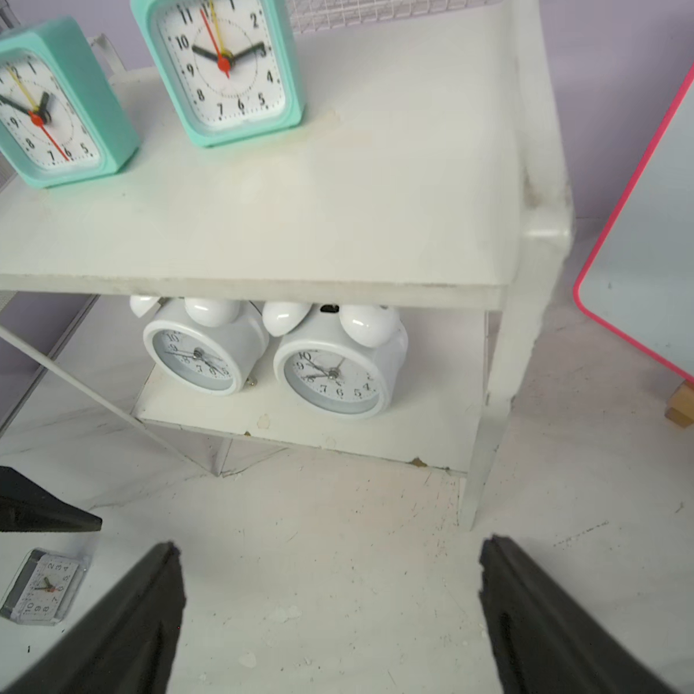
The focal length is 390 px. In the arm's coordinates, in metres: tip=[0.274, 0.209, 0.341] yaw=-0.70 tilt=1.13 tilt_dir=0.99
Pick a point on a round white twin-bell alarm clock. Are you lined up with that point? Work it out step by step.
Round white twin-bell alarm clock: at (205, 338)
Going straight down, the gripper lands at: (416, 632)
Gap right in the picture ≈ -0.107 m
Gap up in the picture ≈ 0.141 m
Picture right, in the arm's axes = (cos(yaw), sin(yaw)) = (cos(-0.70), sin(-0.70)) = (0.765, -0.644)
Picture up, in the arm's axes = (-sin(yaw), cos(yaw)) = (0.644, 0.765)
Move = gap right · picture right + gap up · picture up = -0.107 · (0.765, -0.644) + 0.141 · (0.644, 0.765) = (0.009, 0.177) m
Goal = tip + move = (0.274, 0.209) + (0.009, 0.177) = (0.283, 0.386) m
Length of the move = √(0.009² + 0.177²) = 0.177 m
Lined up (within 0.02 m)? 0.177 ≥ 0.02, so no
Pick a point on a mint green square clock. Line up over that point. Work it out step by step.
Mint green square clock: at (28, 80)
Going straight down, the gripper lands at: (416, 632)
Gap right in the picture ≈ -0.133 m
Gap up in the picture ≈ 0.183 m
Picture right, in the arm's axes = (cos(yaw), sin(yaw)) = (cos(-0.70), sin(-0.70)) = (0.765, -0.644)
Picture up, in the arm's axes = (-sin(yaw), cos(yaw)) = (0.644, 0.765)
Move = gap right · picture right + gap up · picture up = -0.133 · (0.765, -0.644) + 0.183 · (0.644, 0.765) = (0.016, 0.226) m
Goal = tip + move = (0.274, 0.209) + (0.016, 0.226) = (0.290, 0.435) m
Length of the move = √(0.016² + 0.226²) = 0.227 m
Lined up before the move (within 0.02 m)? 0.227 ≥ 0.02, so no
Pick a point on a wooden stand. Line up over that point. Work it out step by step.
Wooden stand: at (691, 406)
Going straight down, the gripper lands at: (416, 632)
Gap right in the picture ≈ 0.266 m
Gap up in the picture ≈ 0.152 m
Picture right, in the arm's axes = (cos(yaw), sin(yaw)) = (cos(-0.70), sin(-0.70)) = (0.765, -0.644)
Picture up, in the arm's axes = (-sin(yaw), cos(yaw)) = (0.644, 0.765)
Move = gap right · picture right + gap up · picture up = 0.266 · (0.765, -0.644) + 0.152 · (0.644, 0.765) = (0.301, -0.055) m
Goal = tip + move = (0.274, 0.209) + (0.301, -0.055) = (0.575, 0.154) m
Length of the move = √(0.301² + (-0.055)²) = 0.306 m
Lined up before the move (within 0.02 m)? 0.306 ≥ 0.02, so no
